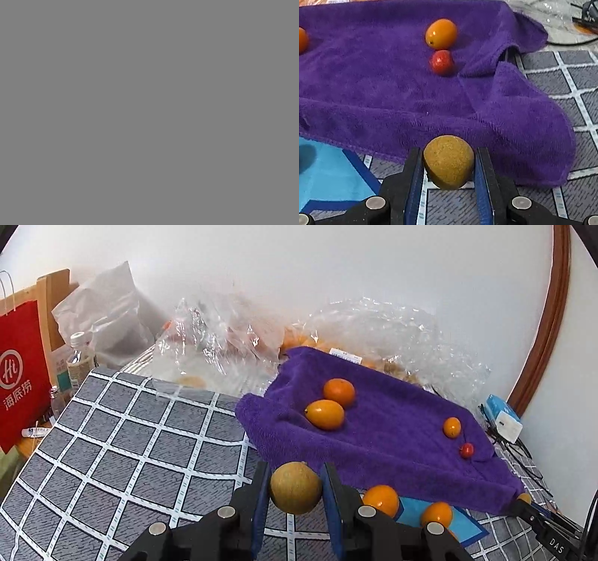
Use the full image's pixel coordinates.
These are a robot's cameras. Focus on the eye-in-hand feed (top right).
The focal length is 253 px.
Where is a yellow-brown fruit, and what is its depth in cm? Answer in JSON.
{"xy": [448, 166], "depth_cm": 10.4}
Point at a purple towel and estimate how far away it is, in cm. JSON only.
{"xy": [369, 82], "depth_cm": 23.5}
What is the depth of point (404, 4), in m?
0.317
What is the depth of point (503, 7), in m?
0.278
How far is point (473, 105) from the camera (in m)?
0.196
